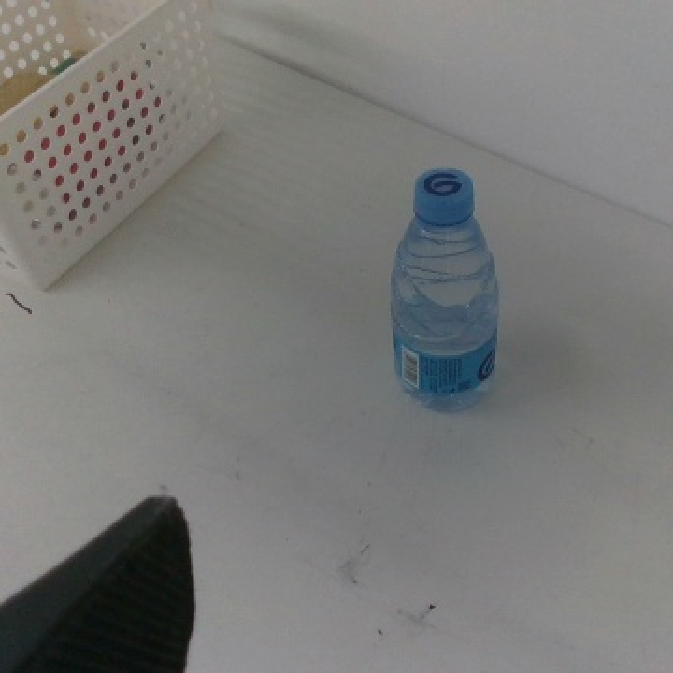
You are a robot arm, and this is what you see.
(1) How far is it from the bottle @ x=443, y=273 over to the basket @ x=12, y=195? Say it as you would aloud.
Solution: Thirty centimetres
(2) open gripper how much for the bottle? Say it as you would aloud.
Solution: Six centimetres
